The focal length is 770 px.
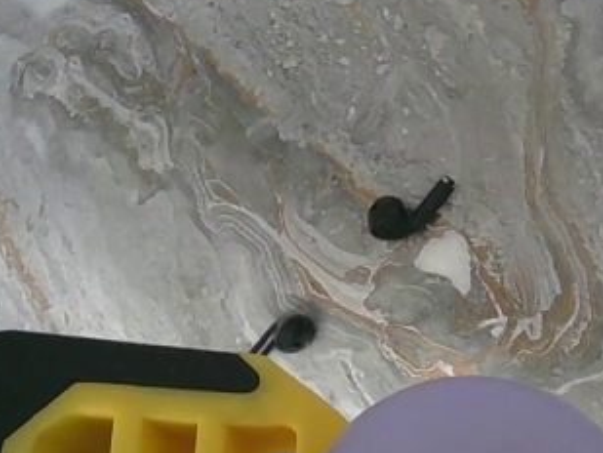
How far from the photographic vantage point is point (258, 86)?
0.977 feet

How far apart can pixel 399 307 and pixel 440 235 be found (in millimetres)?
29

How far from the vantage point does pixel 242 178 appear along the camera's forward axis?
0.299 meters

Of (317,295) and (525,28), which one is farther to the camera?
(317,295)

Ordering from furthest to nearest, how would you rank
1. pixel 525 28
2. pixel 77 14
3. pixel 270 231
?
pixel 77 14 > pixel 270 231 > pixel 525 28

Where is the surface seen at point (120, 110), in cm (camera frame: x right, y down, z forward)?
(-7.6, -4.9, 33.1)

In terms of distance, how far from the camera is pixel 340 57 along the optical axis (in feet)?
0.923

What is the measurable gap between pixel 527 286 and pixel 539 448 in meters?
0.159

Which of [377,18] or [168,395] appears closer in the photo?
[168,395]

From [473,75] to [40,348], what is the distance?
0.617 feet

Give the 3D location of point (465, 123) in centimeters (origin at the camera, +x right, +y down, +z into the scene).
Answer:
(5.6, -3.5, 25.6)

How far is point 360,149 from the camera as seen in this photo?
0.275 metres

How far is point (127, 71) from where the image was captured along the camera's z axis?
33.0 cm

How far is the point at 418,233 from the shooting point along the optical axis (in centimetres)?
26.3

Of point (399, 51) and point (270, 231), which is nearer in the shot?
point (399, 51)

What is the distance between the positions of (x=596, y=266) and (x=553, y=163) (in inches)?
1.42

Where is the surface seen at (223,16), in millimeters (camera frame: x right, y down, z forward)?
(-30, -83, 308)

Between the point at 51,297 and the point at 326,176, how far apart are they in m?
0.144

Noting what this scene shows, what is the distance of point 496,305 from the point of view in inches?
9.74

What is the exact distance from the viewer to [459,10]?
260 millimetres

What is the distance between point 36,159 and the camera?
354mm

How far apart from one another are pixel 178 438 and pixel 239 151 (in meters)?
0.199

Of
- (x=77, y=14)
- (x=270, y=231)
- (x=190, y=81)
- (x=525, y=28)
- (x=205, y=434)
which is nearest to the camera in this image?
(x=205, y=434)
